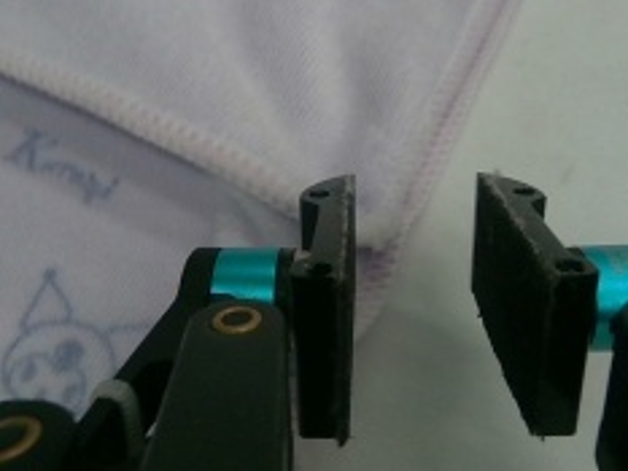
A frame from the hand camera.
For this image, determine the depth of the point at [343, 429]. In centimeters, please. ~8.1 cm.
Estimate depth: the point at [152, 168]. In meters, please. ~0.131 m.
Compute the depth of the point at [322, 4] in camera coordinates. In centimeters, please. ~15.0 cm.
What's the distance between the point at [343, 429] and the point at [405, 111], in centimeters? ~7.9 cm.
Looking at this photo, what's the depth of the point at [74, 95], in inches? ~5.2 in.
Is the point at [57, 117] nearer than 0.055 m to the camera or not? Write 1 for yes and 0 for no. 0
